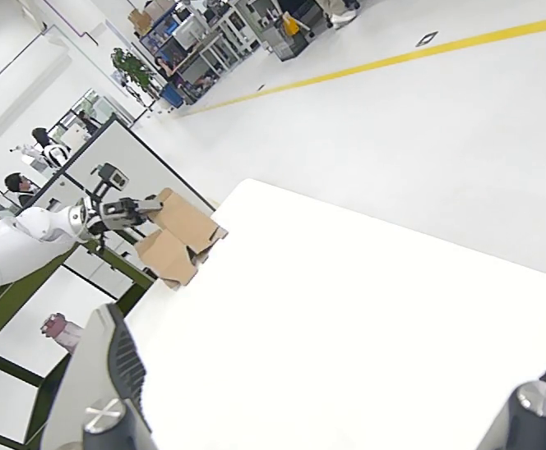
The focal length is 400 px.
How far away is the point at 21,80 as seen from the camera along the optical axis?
5.594m

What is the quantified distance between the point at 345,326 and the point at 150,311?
49.4cm

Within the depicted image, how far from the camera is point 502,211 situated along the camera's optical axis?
44.35 inches

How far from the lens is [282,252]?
57.4 cm

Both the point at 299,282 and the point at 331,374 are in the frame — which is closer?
the point at 331,374

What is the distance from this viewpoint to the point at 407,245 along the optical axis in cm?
40.3

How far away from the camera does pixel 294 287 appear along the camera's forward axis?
1.629ft

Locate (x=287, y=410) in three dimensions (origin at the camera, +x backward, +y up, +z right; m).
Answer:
(-0.370, -0.179, 0.012)

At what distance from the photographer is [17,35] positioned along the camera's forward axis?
5.858 metres

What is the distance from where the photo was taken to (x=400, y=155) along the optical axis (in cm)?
173.8

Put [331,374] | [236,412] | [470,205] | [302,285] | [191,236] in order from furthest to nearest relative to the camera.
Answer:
[470,205] > [191,236] > [302,285] > [236,412] > [331,374]

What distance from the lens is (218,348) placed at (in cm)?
52.8

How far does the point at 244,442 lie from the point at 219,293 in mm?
279

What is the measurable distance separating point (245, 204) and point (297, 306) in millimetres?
362

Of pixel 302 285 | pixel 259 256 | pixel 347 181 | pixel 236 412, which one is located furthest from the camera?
pixel 347 181

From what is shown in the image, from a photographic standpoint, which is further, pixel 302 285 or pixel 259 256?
pixel 259 256

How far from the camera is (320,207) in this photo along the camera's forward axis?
0.586 metres

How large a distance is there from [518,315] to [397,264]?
14.7 centimetres

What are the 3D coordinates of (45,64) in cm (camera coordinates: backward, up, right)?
(-565.7, 206.9, -290.2)

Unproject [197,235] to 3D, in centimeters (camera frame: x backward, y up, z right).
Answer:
(-76.5, -1.5, -13.8)

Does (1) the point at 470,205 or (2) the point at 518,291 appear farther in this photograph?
(1) the point at 470,205

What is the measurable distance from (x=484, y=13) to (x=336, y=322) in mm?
2374

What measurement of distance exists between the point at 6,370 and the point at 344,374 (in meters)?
1.334
